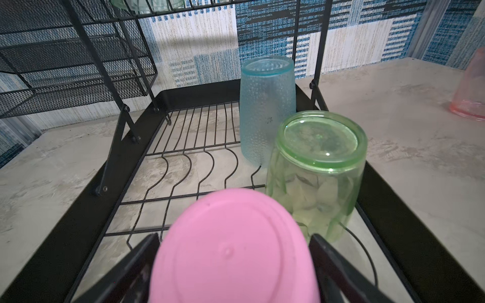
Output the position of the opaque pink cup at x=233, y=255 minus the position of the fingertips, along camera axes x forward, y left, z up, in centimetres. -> (-3.3, -0.1, 1.4)
